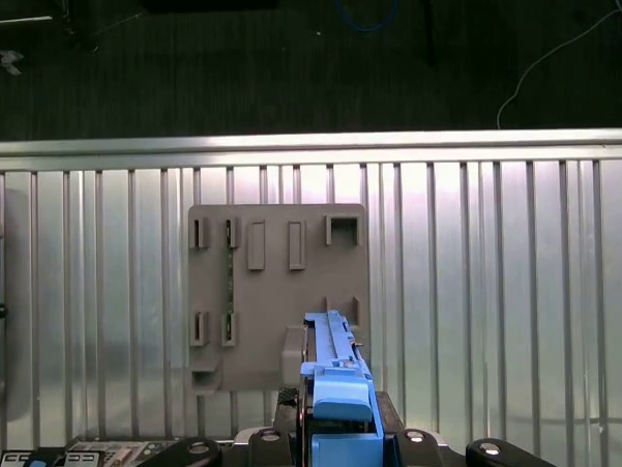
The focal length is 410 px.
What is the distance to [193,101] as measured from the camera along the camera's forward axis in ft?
4.269

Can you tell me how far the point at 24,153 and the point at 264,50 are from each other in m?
0.972

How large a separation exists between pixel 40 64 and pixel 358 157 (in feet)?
4.323

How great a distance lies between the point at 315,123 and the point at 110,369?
99.2 cm

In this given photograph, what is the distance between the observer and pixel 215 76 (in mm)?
1302

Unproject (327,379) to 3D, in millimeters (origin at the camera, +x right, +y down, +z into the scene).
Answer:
(5, 48, 134)

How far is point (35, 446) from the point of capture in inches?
18.99

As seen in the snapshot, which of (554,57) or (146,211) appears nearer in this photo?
(146,211)

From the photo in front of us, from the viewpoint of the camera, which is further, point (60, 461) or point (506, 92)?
point (506, 92)

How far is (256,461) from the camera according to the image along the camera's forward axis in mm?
96

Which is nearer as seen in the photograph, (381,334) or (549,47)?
(381,334)

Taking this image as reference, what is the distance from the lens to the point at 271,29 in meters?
1.303

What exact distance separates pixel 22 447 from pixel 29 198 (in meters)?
0.299

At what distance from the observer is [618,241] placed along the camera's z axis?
1.602 ft

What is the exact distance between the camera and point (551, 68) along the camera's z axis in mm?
1302

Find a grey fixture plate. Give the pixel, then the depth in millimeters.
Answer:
[278, 281], 474 millimeters

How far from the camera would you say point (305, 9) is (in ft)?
4.273

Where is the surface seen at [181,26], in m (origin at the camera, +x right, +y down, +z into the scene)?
(-0.416, -0.666, 1.305)
